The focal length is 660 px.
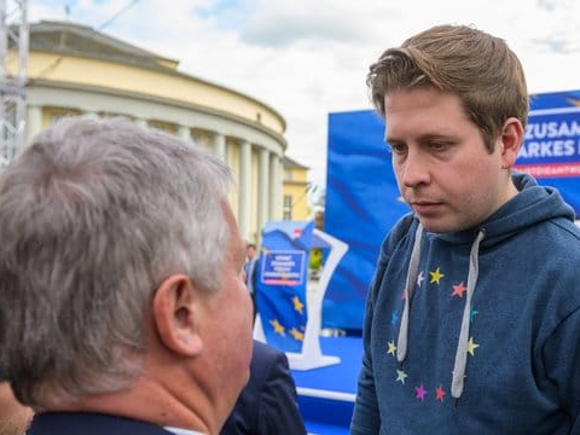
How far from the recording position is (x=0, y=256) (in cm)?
82

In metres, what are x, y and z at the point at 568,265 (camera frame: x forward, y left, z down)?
(1.31, -0.55, 0.09)

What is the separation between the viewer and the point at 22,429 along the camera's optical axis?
1.45 m

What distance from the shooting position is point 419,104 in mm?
1437

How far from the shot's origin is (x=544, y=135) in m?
6.04

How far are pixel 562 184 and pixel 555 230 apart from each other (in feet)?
16.4

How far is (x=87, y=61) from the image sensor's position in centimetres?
3364

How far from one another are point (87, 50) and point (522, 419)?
41.4 m

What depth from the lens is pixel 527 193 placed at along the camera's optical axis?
1.45 m

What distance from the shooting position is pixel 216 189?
2.96 feet

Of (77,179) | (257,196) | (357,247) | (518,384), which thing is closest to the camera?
(77,179)

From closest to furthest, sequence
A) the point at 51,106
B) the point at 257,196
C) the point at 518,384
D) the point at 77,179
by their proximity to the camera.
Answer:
the point at 77,179, the point at 518,384, the point at 51,106, the point at 257,196

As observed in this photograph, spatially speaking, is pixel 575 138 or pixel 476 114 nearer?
pixel 476 114

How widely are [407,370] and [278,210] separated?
4546 cm

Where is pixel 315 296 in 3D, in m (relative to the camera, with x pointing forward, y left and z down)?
(5.68, -0.22, 0.68)

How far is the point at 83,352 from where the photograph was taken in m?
0.82

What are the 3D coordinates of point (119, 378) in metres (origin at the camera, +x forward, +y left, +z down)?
(0.82, 0.21, 0.20)

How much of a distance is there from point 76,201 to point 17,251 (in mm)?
99

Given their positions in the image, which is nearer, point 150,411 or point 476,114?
point 150,411

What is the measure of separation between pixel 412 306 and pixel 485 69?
56cm

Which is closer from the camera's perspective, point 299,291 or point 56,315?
point 56,315

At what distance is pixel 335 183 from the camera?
755 centimetres

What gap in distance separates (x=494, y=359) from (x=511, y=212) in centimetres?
32
